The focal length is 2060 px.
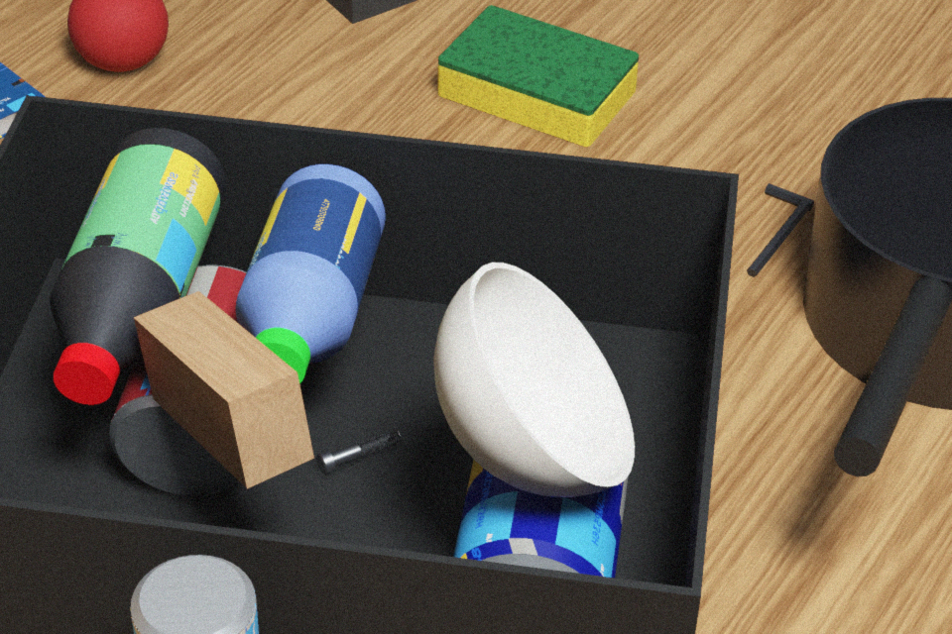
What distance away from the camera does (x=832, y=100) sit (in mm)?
1371

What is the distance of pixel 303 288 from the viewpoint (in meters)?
1.04

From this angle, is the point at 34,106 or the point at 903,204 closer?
the point at 34,106

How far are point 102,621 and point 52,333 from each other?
257 millimetres

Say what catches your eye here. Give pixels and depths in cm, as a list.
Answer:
- sponge [537, 75]: 132.9 cm

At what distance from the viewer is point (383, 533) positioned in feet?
3.53

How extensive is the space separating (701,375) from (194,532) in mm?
361

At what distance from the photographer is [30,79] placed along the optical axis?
1367 mm

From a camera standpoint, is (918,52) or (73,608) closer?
(73,608)

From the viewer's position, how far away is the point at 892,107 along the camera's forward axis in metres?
1.21

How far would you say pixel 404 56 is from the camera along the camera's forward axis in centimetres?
139.6

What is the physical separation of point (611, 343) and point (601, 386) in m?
0.17

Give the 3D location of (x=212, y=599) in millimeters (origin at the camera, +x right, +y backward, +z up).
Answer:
(-112, -873, -120)

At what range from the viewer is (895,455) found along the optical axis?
3.709ft

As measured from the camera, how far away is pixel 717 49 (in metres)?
1.41

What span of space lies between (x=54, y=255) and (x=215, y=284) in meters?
0.17

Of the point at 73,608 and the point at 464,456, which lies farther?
the point at 464,456

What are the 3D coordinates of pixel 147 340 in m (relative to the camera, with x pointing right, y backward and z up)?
(-0.162, -1.011, -0.011)
